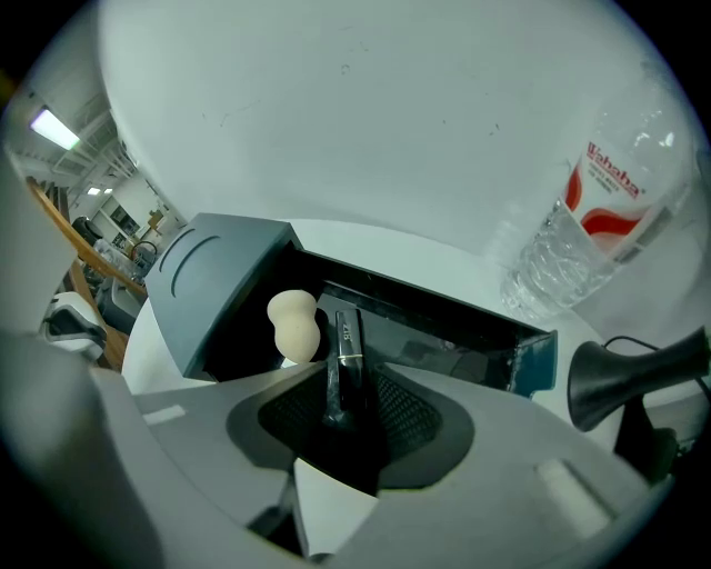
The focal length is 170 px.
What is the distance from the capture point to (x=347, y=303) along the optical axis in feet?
0.512

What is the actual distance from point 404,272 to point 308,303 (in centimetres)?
10.5

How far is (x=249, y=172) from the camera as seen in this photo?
0.847ft

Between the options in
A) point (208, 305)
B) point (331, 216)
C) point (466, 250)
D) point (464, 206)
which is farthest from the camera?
point (331, 216)

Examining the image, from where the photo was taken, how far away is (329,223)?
0.789 feet

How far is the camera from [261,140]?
183 mm

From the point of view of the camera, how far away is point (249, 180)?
0.278 metres

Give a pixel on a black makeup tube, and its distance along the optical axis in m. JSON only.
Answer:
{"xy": [347, 340], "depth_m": 0.125}

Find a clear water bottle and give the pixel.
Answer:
(588, 223)

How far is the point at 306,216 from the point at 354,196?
12.0 cm

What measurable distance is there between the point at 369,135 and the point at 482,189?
11.2 centimetres

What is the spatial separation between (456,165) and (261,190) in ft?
1.088

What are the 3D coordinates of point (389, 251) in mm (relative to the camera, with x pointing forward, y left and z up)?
(192, -43, 35)

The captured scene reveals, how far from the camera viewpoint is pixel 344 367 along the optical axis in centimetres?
11.8

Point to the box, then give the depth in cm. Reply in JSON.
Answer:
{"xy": [444, 318], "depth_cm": 12.3}

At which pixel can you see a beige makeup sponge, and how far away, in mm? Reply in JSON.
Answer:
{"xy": [296, 325], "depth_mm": 118}

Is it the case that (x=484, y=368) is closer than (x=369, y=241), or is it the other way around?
(x=484, y=368)

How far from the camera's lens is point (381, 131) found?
0.118 metres

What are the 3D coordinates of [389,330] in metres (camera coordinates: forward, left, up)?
(0.140, -0.032, -0.042)

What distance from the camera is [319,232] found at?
0.772 feet

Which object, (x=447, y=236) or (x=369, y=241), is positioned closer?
(x=447, y=236)
